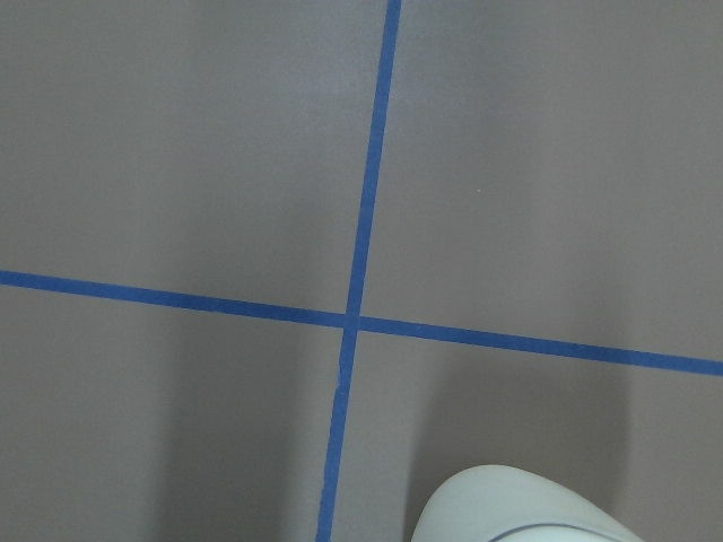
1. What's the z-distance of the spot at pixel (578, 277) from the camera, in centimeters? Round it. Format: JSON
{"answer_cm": 37}
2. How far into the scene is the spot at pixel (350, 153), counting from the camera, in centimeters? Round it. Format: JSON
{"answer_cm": 37}
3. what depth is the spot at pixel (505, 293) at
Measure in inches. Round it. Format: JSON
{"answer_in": 14}
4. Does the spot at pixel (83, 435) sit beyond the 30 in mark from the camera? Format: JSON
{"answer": false}
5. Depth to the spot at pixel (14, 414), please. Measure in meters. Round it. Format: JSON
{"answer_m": 0.36}
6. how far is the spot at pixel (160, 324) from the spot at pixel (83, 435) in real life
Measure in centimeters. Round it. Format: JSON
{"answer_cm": 9}
